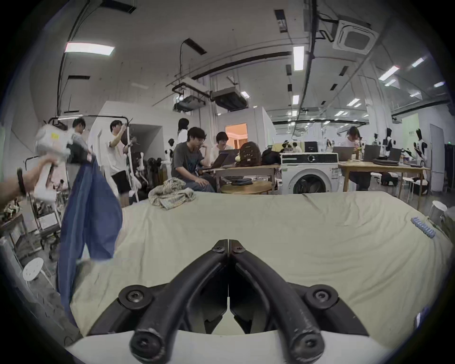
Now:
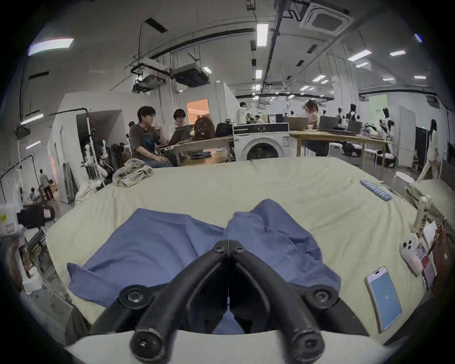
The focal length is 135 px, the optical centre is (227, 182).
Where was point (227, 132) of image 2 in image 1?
[274, 160]
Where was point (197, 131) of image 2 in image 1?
[243, 157]
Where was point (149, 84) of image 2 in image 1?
[189, 104]
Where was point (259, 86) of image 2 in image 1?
[295, 112]
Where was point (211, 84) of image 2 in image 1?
[250, 108]
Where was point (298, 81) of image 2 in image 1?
[332, 106]
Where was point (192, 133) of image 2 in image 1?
[237, 158]
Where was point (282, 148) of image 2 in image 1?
[330, 180]
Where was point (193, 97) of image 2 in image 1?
[233, 120]
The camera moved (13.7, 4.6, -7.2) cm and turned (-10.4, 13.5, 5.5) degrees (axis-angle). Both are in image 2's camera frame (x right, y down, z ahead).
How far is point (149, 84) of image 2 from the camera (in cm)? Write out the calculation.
Match in image 1: (189, 104)
Lens distortion: too large to triangulate
Depth: about 400.5 cm
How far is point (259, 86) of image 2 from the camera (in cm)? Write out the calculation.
Match in image 1: (295, 112)
Lens distortion: too large to triangulate
Depth: about 662.9 cm
